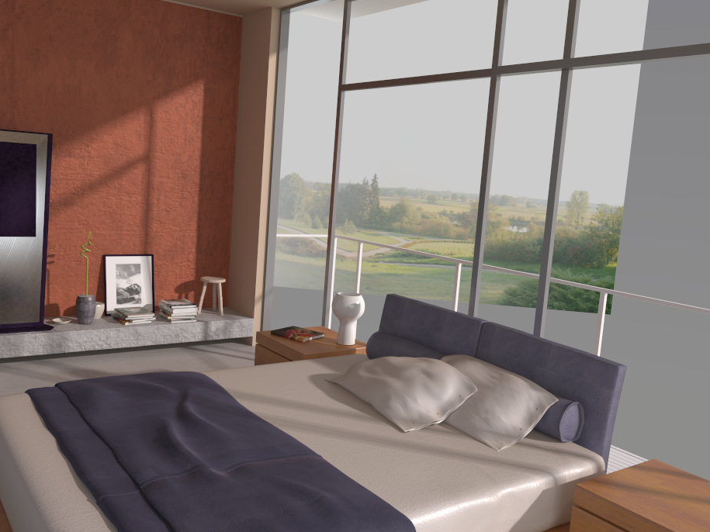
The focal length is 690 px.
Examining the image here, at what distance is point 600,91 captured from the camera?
22.4 meters

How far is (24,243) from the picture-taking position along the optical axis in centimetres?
539

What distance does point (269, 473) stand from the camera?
2.53m

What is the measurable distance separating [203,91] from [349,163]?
1673 centimetres

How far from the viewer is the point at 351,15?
6347mm

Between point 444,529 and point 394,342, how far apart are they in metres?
1.69

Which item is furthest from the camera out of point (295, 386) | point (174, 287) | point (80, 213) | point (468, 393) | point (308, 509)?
point (174, 287)

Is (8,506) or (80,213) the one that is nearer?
(8,506)

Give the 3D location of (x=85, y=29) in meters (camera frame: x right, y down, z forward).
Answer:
(-2.31, -2.02, 5.83)

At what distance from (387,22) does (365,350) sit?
2014 cm

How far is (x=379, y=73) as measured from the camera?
22685 millimetres

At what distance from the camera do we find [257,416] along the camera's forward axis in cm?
315

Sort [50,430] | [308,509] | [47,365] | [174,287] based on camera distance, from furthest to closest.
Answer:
[174,287] > [47,365] > [50,430] > [308,509]

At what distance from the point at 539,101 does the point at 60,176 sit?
1927 cm

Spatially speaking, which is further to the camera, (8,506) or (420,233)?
(420,233)

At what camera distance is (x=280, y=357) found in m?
4.55

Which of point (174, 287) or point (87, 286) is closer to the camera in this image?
point (87, 286)

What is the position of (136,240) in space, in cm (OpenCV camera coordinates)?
(-204, -24, 637)

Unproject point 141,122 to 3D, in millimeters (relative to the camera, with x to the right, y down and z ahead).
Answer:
(-1947, -1313, 6232)

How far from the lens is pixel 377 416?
130 inches

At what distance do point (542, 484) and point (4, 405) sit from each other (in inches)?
92.7

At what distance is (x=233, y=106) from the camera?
6.74m

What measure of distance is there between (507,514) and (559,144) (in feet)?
6.98
